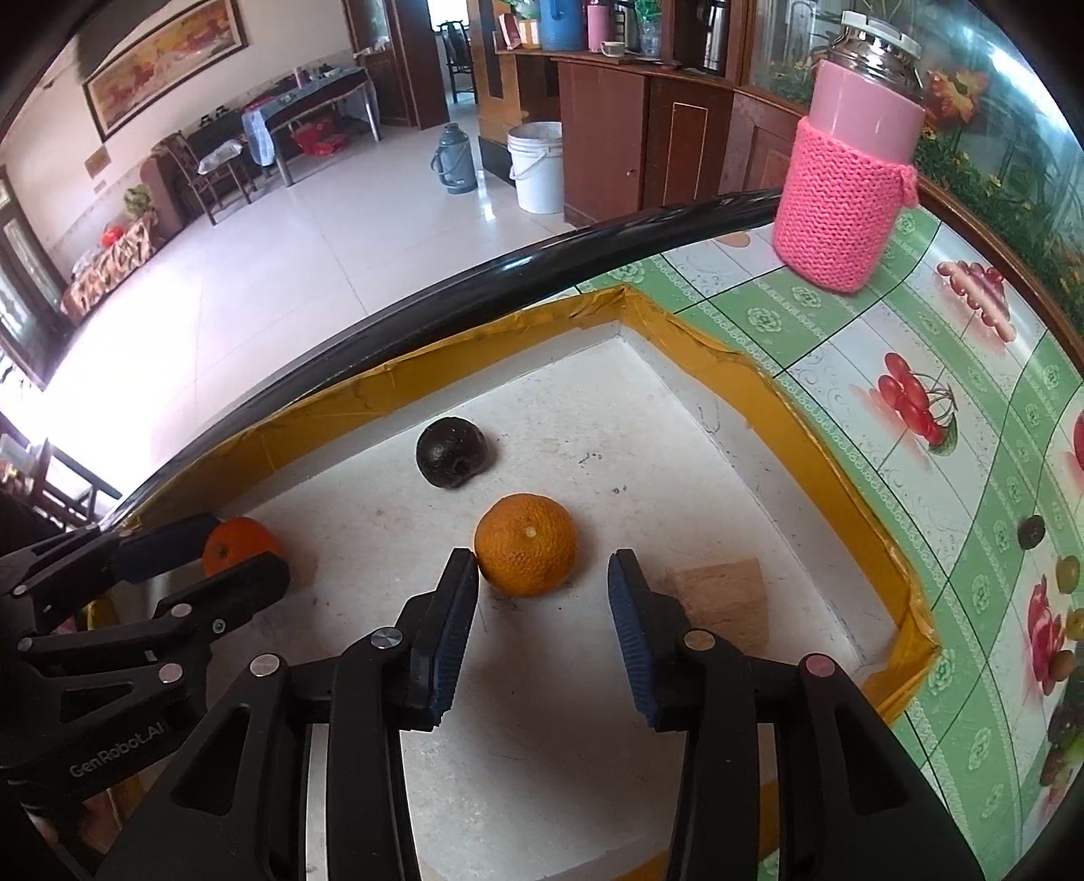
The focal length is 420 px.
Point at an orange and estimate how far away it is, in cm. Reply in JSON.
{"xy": [525, 539], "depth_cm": 11.5}
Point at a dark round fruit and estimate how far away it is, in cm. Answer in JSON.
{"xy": [453, 451], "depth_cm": 14.1}
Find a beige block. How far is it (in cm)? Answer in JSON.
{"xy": [724, 598], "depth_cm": 9.8}
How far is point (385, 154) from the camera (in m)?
2.24
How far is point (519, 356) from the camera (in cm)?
16.8
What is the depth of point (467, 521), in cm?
14.7
